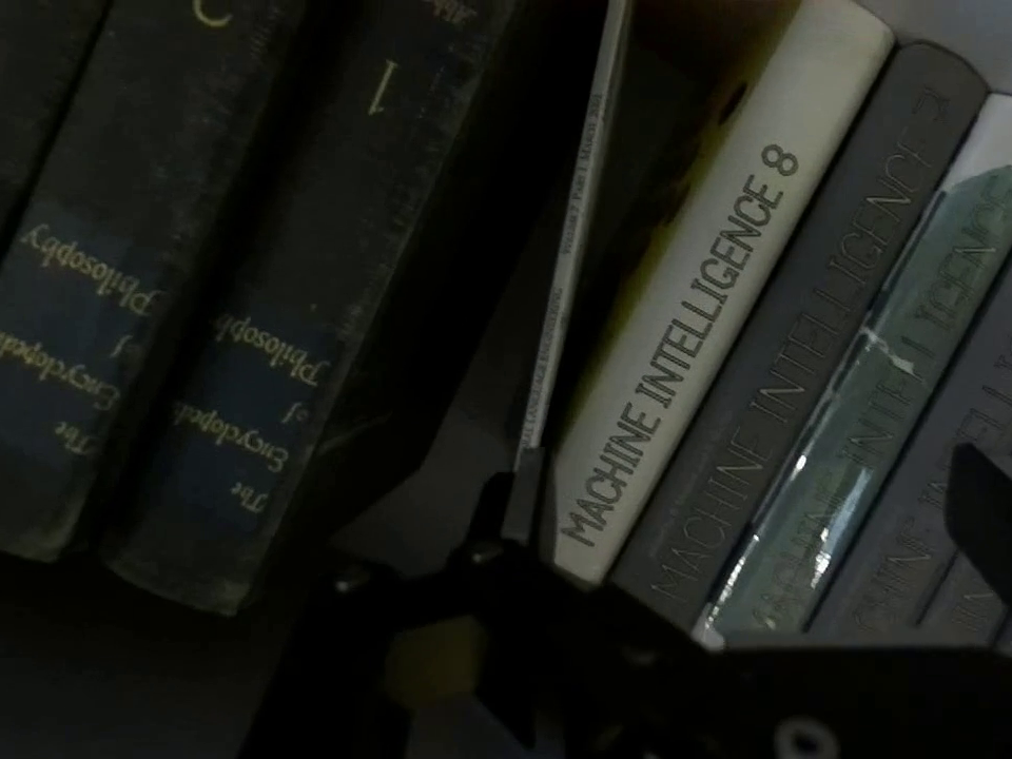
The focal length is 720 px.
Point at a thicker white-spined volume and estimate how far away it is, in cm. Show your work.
Position in the image: (727, 285)
Opposite edges: (655, 257), (751, 309)
Size in the image = sqrt((751 - 655)^2 + (309 - 257)^2) = 109 px
True size ≈ 4.4 cm
Distance from the camera = focal length * true size / size in the image = 720 * 4.4 / 109 = 29.1 cm
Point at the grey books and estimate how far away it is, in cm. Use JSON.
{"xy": [1003, 347], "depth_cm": 29.1}
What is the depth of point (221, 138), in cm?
18.6
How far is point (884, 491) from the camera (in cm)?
29.6
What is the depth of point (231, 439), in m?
0.207
